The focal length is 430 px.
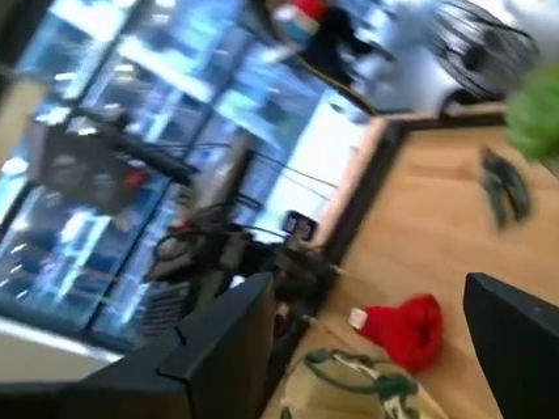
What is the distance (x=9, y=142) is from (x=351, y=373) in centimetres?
364.6

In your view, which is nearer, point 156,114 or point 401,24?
point 401,24

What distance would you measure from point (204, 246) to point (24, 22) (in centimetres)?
345.4

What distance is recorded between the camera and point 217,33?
11.625 feet

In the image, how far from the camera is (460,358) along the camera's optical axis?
0.481 metres

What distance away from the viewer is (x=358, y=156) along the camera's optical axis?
0.917m

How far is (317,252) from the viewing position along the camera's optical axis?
0.866 metres

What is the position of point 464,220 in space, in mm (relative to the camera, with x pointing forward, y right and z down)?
(575, 263, 16)

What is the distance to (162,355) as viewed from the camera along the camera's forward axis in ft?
0.218

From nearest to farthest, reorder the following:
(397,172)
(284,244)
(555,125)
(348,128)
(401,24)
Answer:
(555,125) → (284,244) → (397,172) → (401,24) → (348,128)

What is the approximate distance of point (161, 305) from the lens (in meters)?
1.371

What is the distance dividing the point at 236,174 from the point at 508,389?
49.80 inches

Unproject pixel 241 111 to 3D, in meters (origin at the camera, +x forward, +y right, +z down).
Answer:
(3.656, -0.305, -0.819)

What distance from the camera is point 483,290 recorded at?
88 millimetres

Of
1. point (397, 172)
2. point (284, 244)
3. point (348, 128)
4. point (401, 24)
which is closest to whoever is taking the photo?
point (284, 244)

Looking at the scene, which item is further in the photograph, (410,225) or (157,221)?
(157,221)

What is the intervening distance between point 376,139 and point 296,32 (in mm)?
1762

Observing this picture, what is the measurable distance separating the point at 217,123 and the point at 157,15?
0.921 m

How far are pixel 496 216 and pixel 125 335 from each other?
3771mm

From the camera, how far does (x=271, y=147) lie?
3780 mm

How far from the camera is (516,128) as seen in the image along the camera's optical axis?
0.373 metres

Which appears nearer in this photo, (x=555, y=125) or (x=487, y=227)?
(x=555, y=125)

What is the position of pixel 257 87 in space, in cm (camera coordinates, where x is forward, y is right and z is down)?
(364.8, -17.4, -103.1)
